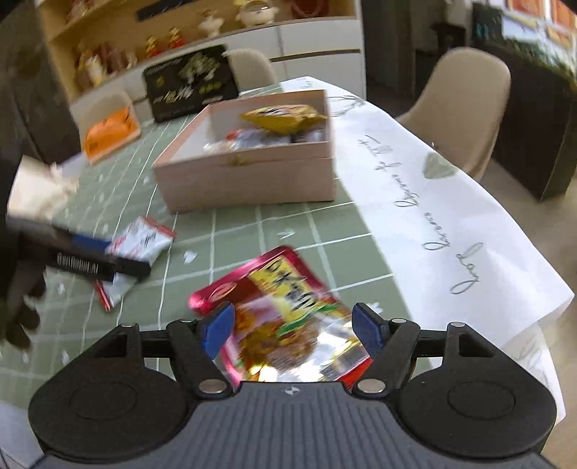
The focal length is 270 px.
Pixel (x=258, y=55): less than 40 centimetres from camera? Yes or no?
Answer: no
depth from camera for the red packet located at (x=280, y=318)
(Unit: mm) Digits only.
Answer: 180
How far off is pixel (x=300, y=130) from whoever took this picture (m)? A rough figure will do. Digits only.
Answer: 0.33
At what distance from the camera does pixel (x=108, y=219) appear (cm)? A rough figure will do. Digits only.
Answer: 33
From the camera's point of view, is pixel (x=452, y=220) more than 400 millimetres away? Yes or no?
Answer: no
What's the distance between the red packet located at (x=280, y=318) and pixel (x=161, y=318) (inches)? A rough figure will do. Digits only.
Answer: 4
